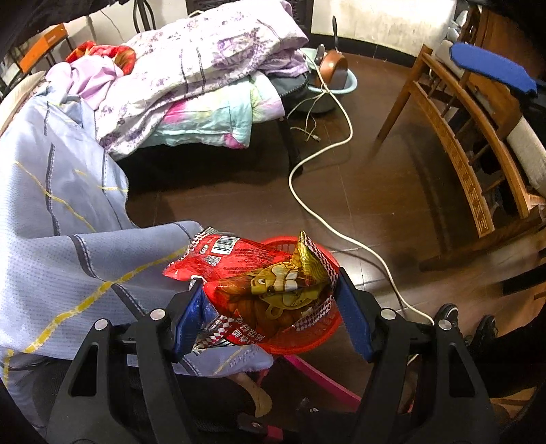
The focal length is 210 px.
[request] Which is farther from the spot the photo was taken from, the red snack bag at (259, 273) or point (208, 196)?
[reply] Point (208, 196).
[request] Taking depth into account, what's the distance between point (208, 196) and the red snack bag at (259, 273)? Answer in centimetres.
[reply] Around 55 centimetres.
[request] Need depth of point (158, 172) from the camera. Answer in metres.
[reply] Around 0.65 metres.
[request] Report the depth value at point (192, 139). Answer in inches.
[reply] Around 16 inches.
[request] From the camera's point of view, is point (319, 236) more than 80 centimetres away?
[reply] No.
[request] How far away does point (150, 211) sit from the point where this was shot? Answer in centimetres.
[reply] Around 59 centimetres.
